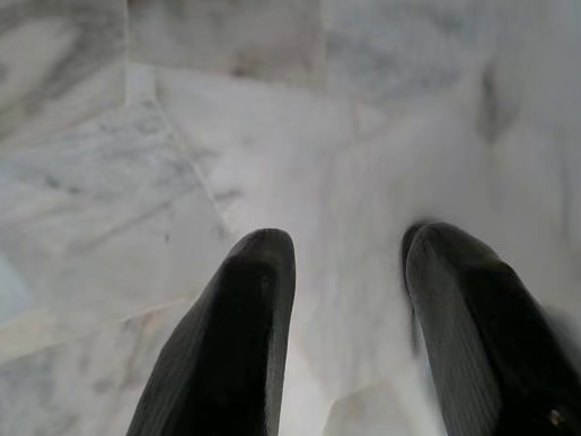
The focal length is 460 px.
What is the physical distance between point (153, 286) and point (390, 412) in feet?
1.232

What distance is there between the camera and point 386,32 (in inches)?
24.50

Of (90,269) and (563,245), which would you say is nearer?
(563,245)

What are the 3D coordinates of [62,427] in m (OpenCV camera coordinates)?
(-0.324, 0.298, 0.675)

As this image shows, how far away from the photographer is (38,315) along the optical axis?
68.1 centimetres

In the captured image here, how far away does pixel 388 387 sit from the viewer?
0.622 metres

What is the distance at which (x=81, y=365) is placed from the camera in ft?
2.216

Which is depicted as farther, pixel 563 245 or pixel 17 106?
pixel 17 106

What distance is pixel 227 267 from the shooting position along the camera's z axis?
0.257 feet

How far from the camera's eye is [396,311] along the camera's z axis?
615mm

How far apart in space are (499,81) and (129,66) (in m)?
0.518

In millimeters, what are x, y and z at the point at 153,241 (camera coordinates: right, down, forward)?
(-193, 33, 666)

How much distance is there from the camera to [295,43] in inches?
25.01

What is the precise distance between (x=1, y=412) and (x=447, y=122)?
751 mm

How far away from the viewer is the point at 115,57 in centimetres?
66.6

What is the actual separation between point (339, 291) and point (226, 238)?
174mm

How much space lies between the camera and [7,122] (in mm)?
684

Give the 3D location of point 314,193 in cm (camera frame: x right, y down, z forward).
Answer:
(3.3, -3.4, 63.1)

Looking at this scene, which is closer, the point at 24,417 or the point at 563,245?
the point at 563,245

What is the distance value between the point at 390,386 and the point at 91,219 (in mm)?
483

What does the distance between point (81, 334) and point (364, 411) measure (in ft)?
1.366
